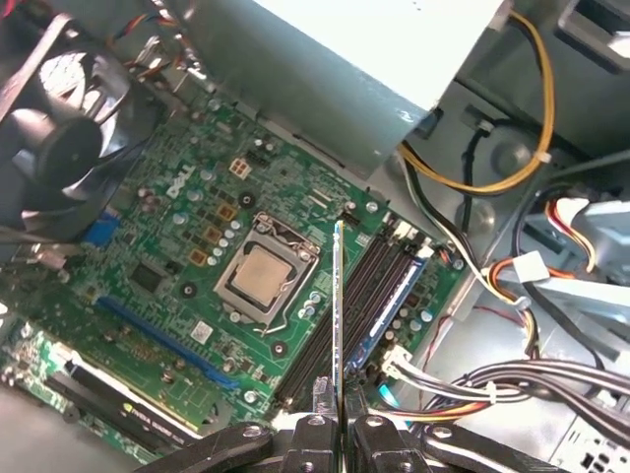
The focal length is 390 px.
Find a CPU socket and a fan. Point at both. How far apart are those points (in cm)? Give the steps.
CPU socket: pixel (274, 261), depth ≈ 26.8 cm
Fan: pixel (73, 133), depth ≈ 16.7 cm
Gap in the image plane ≈ 9.8 cm
Depth gap = 26.8 - 16.7 = 10.1 cm
Total distance = √(gap in the image plane² + depth gap²) = √(9.8² + 10.1²) = 14.1 cm
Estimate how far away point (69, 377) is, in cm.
26.1
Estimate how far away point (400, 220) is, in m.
0.264
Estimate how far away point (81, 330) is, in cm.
21.7
